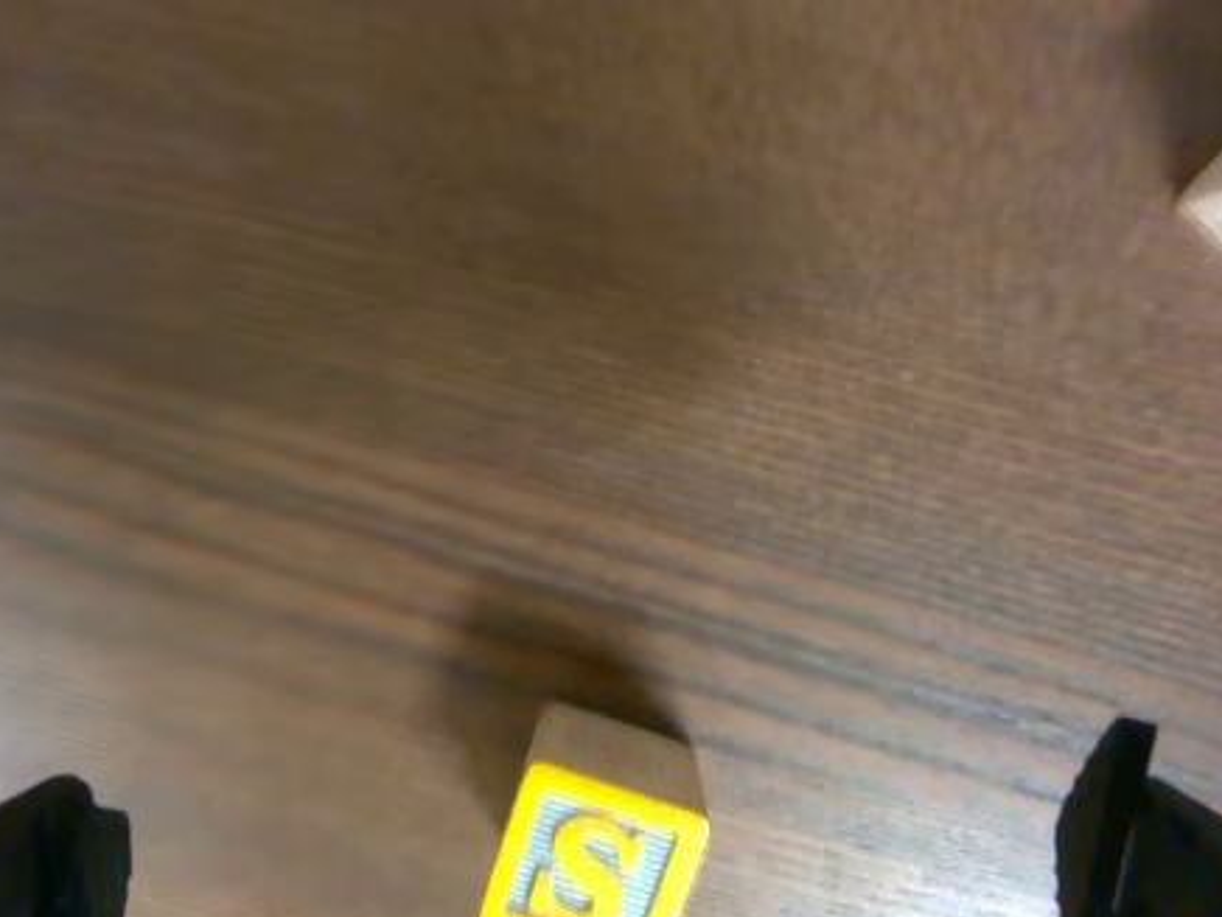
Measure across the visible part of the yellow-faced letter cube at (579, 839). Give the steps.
True span: about 2.9 cm
Endpoints: (512, 819), (694, 875)
Apparent span = sqrt((694 - 512)^2 + (875 - 819)^2) = 190 px
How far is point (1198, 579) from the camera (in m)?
0.160
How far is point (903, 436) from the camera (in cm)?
16.1
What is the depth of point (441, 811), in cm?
17.5
